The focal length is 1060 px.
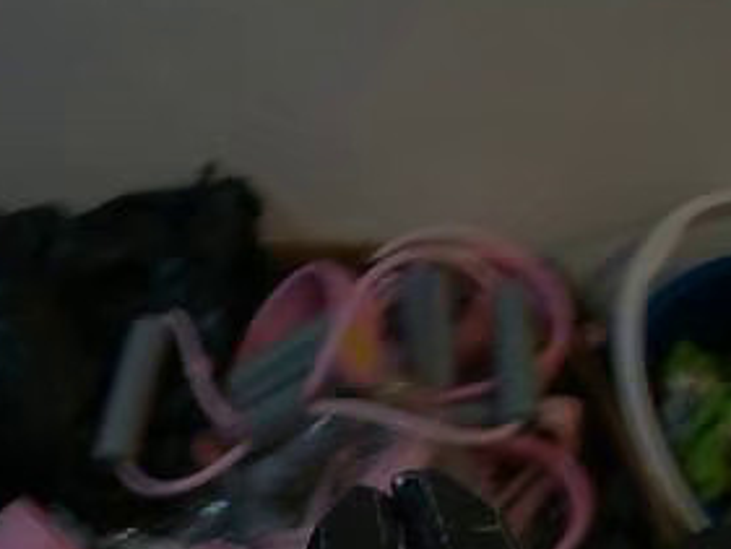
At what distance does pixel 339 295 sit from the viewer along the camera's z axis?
2.324ft

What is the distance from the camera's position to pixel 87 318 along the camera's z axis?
74.8cm

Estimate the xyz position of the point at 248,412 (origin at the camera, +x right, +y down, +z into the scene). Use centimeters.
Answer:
(-7.5, 8.9, 68.1)

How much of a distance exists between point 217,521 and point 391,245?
0.880 feet

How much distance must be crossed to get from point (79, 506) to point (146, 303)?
0.514ft

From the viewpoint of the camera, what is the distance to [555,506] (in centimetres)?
71.4

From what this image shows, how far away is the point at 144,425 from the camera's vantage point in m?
0.714

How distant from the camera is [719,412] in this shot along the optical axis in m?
0.760

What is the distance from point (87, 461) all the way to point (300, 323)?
0.174 meters

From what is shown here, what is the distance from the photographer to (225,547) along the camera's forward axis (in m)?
0.673

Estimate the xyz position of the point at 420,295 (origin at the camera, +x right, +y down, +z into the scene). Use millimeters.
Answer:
(38, 16, 748)

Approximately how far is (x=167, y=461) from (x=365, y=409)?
147 mm

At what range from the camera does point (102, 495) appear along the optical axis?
2.290 feet

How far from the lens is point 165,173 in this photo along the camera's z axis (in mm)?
864

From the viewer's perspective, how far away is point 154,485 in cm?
69.1

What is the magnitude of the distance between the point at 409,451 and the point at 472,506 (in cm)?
58.4

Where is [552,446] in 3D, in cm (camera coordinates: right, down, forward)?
(12.6, 11.7, 72.0)
